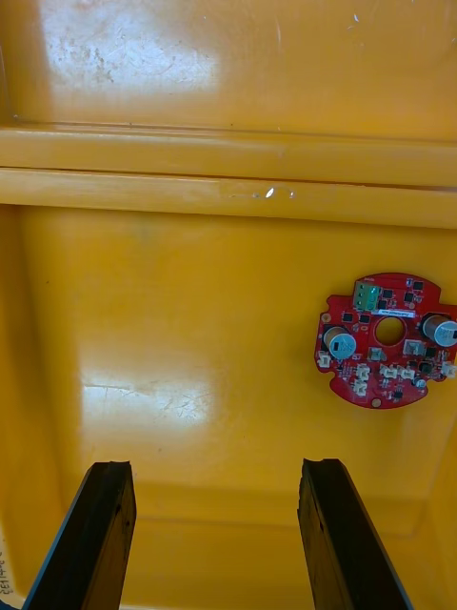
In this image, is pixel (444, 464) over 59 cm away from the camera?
no

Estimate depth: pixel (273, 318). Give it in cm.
The depth is 24.8 cm.

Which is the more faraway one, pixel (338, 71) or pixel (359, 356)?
Pixel (359, 356) is further.

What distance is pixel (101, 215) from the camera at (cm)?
22.8 cm from the camera.

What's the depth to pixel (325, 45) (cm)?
Pixel (325, 45) sits about 19.0 cm away.

